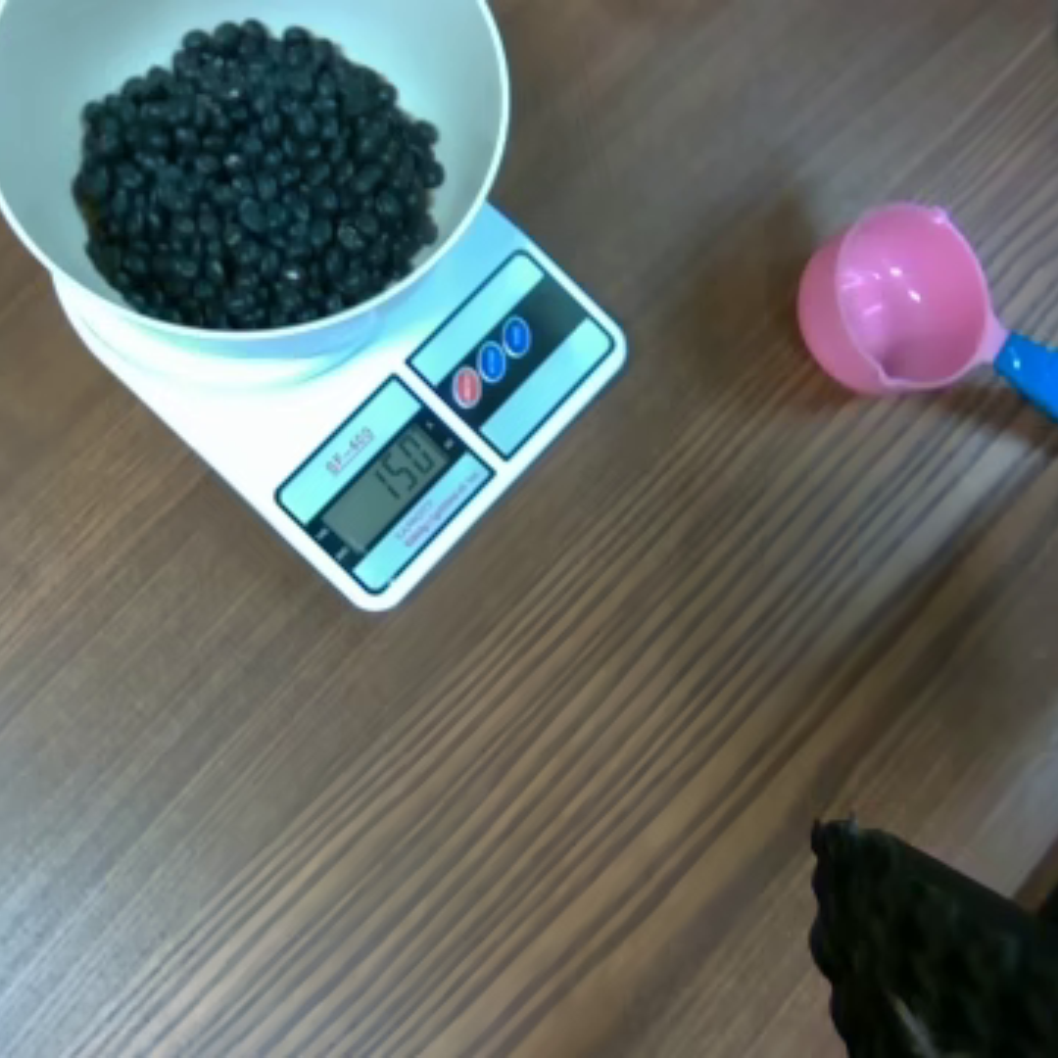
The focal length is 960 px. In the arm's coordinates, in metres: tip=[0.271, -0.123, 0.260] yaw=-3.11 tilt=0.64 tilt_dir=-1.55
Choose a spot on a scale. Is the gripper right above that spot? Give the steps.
Scale: at (371, 442)
Spot straight below the gripper: (383, 748)
Gap right in the image ≈ -0.005 m
Gap up in the image ≈ 0.113 m
Image right, in the arm's axes = (cos(yaw), sin(yaw)) = (cos(-3.11), sin(-3.11)) = (-1.000, -0.032)
Image up, in the arm's axes = (-sin(yaw), cos(yaw)) = (0.032, -1.000)
Move = gap right * image right + gap up * image up = -0.005 * (-1.000, -0.032) + 0.113 * (0.032, -1.000) = (0.009, -0.113) m
Goal = tip + move = (0.271, -0.123) + (0.009, -0.113) = (0.280, -0.236) m
Distance to move = sqrt(0.009^2 + (-0.113)^2) = 0.113 m
Lined up (within 0.02 m)? 0.113 >= 0.02, so no
